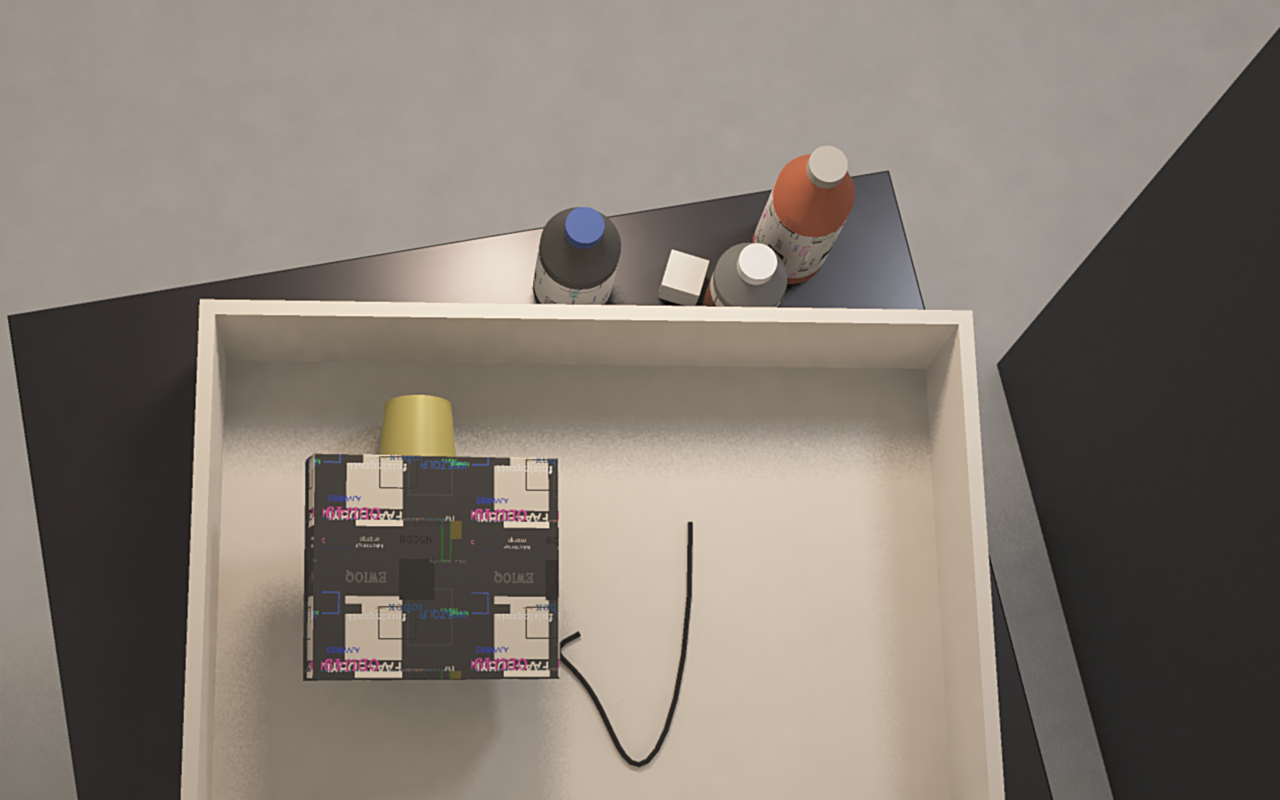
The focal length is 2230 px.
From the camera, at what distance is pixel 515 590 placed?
65.74 inches

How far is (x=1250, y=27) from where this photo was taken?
2.858 metres

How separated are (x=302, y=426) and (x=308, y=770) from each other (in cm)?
27.6

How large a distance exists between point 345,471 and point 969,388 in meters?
0.488

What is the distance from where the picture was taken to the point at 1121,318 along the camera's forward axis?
2.270 meters

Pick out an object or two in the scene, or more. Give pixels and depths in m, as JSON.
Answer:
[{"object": "block", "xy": [683, 279], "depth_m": 1.837}, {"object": "box", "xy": [430, 568], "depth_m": 1.655}]

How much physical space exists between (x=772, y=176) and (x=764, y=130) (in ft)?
0.201

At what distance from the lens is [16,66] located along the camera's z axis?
8.764 feet

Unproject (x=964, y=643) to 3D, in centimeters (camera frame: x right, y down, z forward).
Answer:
(25.1, 18.8, 172.8)

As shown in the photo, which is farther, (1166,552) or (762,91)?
(762,91)

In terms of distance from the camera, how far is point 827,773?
5.776 feet

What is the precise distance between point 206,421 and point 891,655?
1.879ft

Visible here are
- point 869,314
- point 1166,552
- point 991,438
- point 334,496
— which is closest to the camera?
point 334,496

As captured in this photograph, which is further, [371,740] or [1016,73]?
[1016,73]

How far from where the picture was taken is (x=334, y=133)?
268.8 cm

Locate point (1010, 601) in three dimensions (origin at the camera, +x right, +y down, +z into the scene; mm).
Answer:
(433, 235, 2606)

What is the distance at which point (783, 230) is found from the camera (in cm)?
178.3

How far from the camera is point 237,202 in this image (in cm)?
265.0
